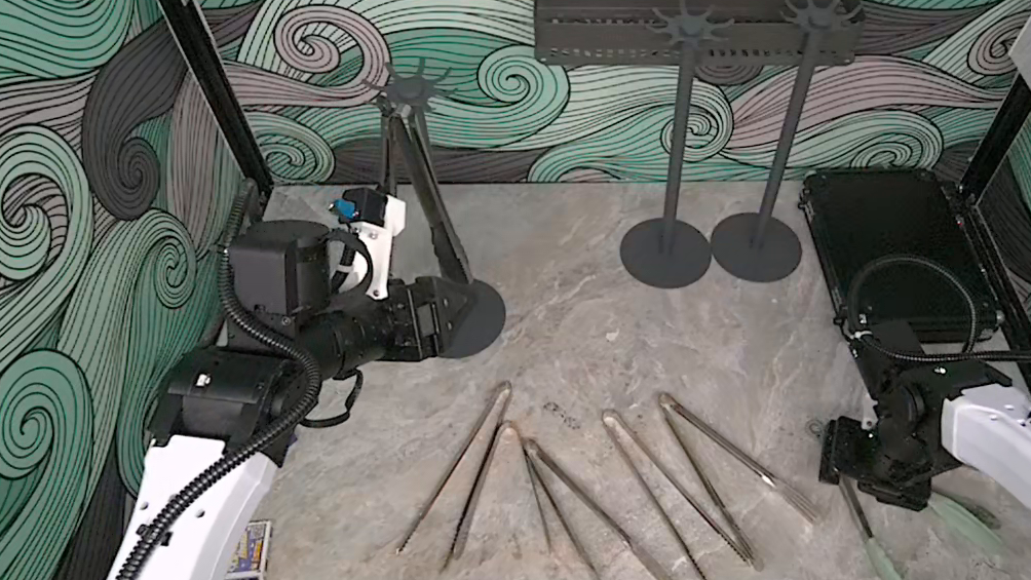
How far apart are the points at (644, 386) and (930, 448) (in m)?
0.426
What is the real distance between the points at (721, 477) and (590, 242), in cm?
41.3
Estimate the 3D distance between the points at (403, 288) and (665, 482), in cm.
47.3
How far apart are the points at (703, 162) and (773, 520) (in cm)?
59.4
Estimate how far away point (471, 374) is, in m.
1.015
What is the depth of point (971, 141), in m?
1.208
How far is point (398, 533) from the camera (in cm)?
87.2
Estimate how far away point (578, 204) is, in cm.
122.1
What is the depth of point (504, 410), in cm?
96.8
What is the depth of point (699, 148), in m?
1.233
